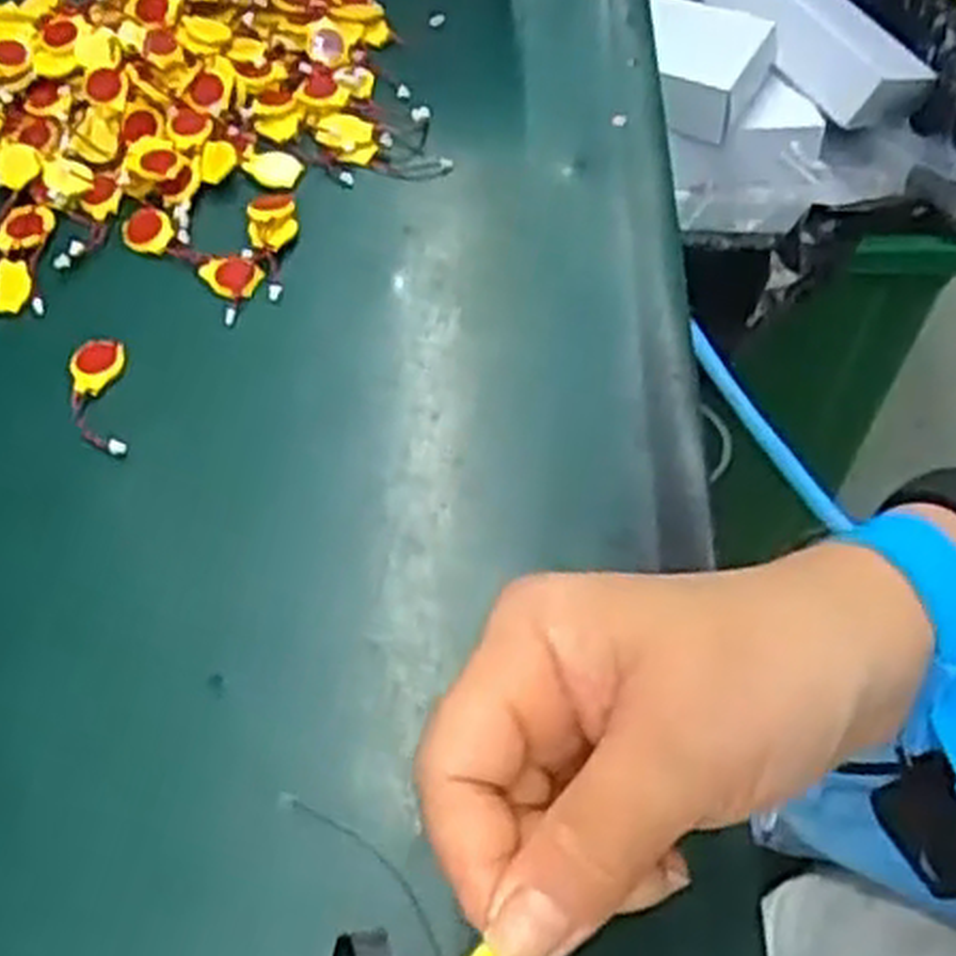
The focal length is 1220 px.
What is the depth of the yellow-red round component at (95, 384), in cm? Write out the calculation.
Endpoints: (106, 338), (107, 457)
Actual size ~ 4.4 cm
Apparent size = sqrt((107 - 106)**2 + (457 - 338)**2) = 119 px
Depth = focal length * actual size / apparent size = 1220 * 4.4 / 119 = 45.1 cm
